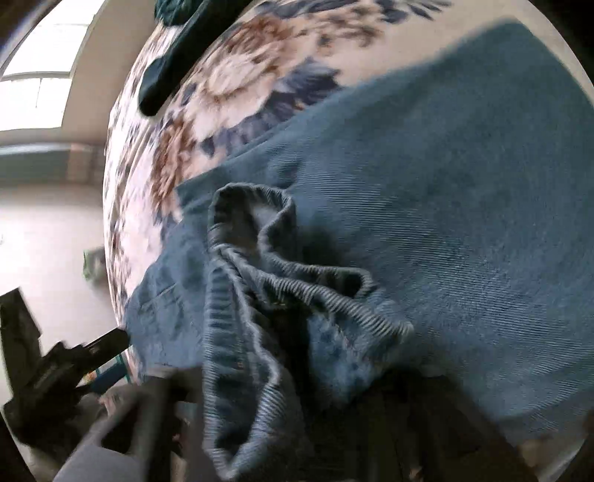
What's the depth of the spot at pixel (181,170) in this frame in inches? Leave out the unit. 12.5
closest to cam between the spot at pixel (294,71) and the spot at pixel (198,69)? spot at pixel (294,71)
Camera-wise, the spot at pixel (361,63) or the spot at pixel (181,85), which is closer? spot at pixel (361,63)
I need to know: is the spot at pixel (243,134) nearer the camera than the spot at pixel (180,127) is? Yep
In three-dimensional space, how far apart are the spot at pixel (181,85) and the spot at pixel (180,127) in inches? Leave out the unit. 5.6
